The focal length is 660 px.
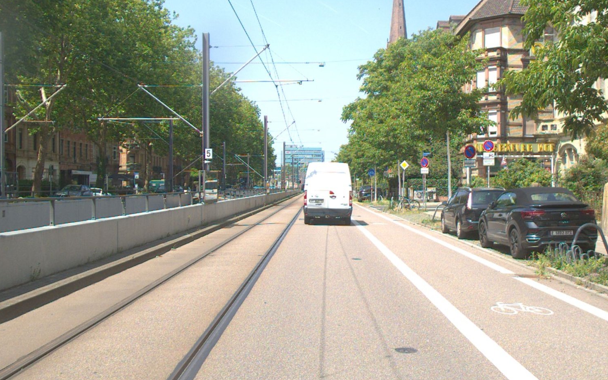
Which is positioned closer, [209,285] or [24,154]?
[209,285]

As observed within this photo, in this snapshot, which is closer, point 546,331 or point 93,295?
point 546,331

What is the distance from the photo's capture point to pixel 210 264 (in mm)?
13465

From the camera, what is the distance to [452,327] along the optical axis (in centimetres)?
747

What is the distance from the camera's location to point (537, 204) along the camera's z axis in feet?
47.4

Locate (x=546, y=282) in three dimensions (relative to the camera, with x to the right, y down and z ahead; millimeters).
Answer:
(4181, 1514, 11265)

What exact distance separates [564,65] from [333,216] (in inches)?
637

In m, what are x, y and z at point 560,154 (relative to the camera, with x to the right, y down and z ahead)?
(15.26, -2.03, 38.75)

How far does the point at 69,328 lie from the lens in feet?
24.9

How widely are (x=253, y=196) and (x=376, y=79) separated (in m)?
27.7

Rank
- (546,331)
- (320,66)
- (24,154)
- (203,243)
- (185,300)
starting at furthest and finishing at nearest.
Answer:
(24,154)
(320,66)
(203,243)
(185,300)
(546,331)

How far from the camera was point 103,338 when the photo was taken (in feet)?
22.5

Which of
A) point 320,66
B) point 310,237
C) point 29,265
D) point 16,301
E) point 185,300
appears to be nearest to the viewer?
point 16,301

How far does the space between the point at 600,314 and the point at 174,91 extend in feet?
200

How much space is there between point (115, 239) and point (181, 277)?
276 cm

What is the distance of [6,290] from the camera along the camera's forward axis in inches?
349

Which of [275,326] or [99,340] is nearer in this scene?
[99,340]

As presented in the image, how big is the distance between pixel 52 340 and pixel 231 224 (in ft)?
67.4

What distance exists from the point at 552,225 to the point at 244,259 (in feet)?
21.8

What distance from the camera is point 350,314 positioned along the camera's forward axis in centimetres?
814

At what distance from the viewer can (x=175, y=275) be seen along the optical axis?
1188cm

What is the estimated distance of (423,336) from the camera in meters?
7.02

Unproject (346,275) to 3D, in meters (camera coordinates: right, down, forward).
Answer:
(0.76, 1.46, 11.74)
